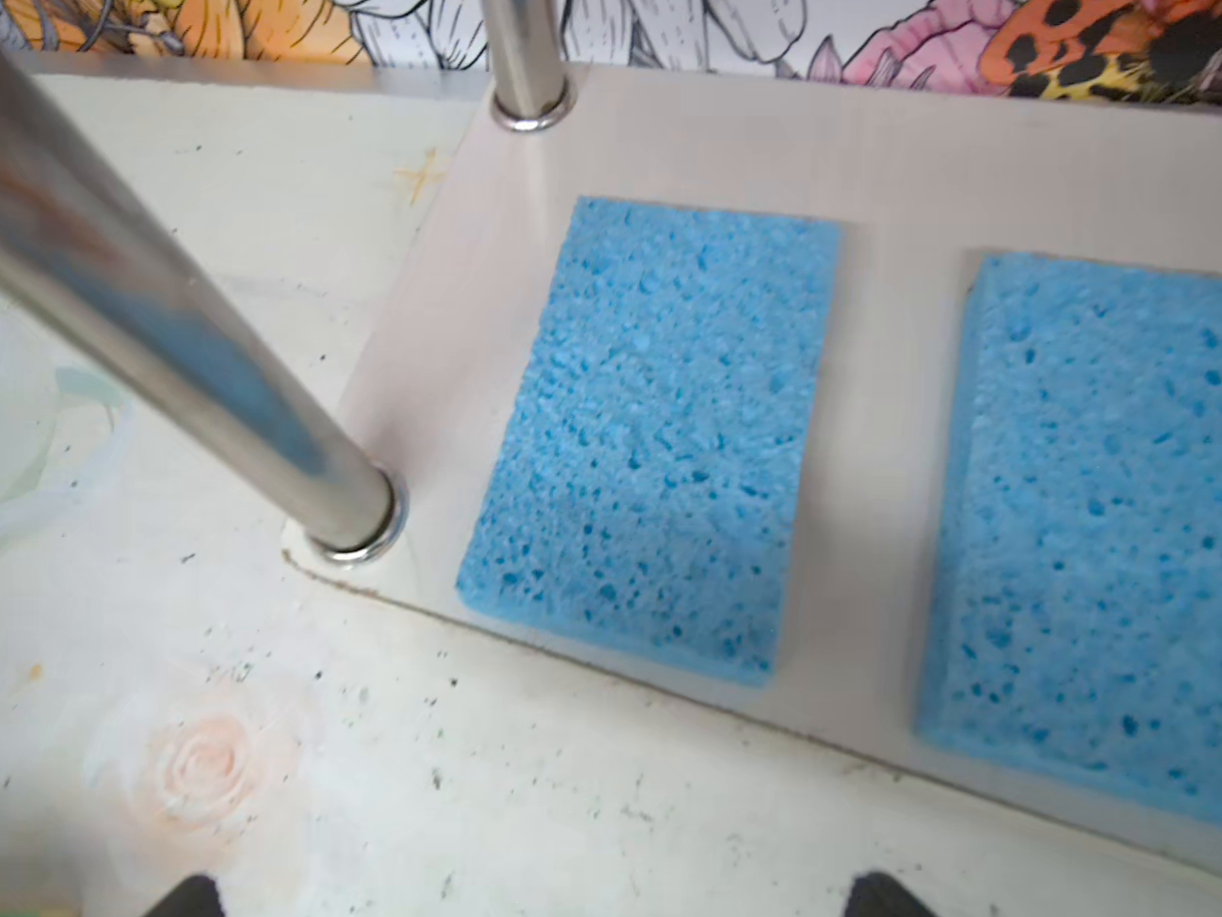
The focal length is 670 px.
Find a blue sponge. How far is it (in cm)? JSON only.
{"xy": [636, 515], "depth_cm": 16.5}
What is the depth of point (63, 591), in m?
0.281
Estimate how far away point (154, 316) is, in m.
0.107
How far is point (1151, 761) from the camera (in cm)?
13.2
